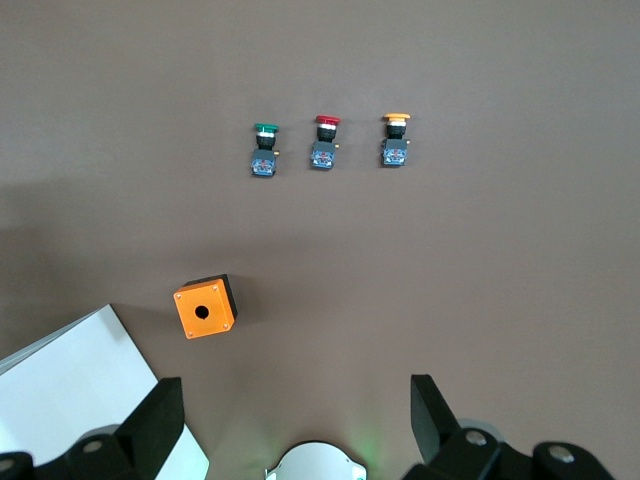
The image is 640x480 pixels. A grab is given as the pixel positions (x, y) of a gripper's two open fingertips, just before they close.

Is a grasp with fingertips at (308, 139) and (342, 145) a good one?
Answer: Yes

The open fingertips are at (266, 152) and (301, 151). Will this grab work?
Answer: No

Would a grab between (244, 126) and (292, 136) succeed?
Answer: Yes

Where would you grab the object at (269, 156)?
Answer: [[249, 148], [284, 152]]

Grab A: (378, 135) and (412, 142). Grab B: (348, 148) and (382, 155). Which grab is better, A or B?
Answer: A

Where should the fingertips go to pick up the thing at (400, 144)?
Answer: [[377, 138], [411, 141]]

